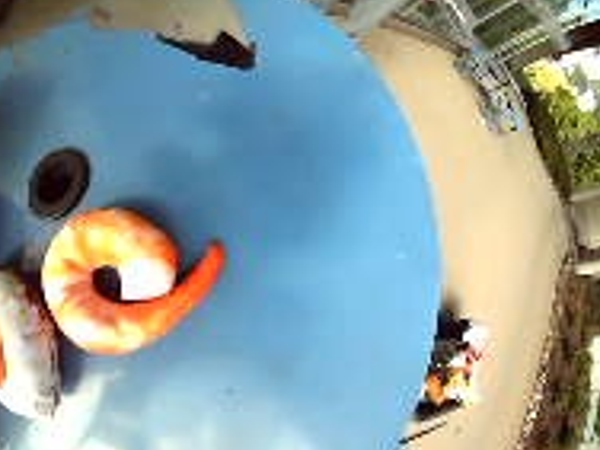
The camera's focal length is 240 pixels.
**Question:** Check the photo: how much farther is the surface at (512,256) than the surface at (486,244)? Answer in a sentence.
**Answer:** From the viewpoint, the surface at (512,256) is farther than the surface at (486,244) by approximately 11.8 inches.

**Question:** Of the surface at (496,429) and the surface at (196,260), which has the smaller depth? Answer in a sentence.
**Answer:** In the depth comparison of the surface at (496,429) and the surface at (196,260), the closer one is the surface at (196,260).

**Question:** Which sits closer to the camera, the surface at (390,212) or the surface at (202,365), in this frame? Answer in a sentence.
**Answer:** Looking at the surface at (390,212) and the surface at (202,365), the camera sits closer to the surface at (202,365).

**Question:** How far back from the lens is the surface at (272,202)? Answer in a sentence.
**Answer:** The camera sees the surface at (272,202) at a depth of 10.6 inches.

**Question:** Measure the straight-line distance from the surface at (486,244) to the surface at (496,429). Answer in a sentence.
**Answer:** The actual distance between the surface at (486,244) and the surface at (496,429) is close to 87.2 inches.

